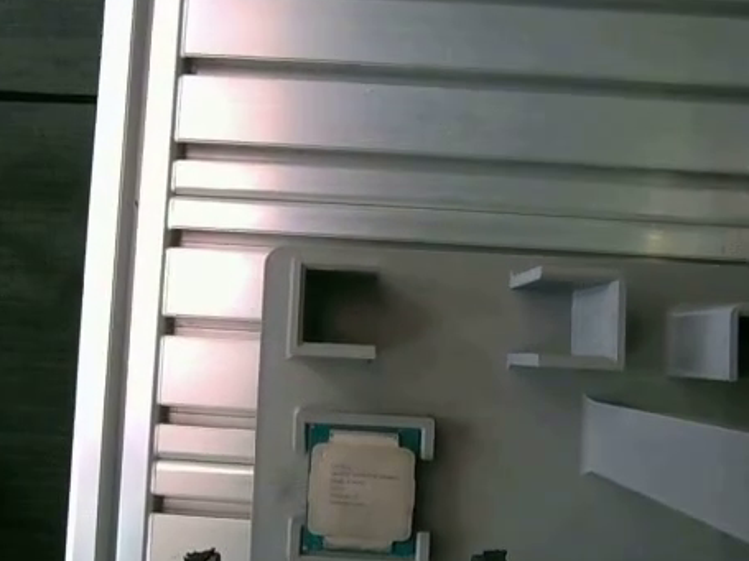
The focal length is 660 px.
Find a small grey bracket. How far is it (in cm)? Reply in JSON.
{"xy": [591, 295], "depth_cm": 26.3}
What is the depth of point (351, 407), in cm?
28.3
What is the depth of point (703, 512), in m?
0.195
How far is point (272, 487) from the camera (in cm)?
28.2
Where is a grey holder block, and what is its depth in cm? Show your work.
Position in the image: (715, 341)
Endpoints: (735, 381), (739, 304)
Span in the image = sqrt((739 - 735)**2 + (381 - 304)**2) = 77 px
True span ~ 2.9 cm
Distance = focal length * true span / span in the image = 660 * 2.9 / 77 = 24.9 cm
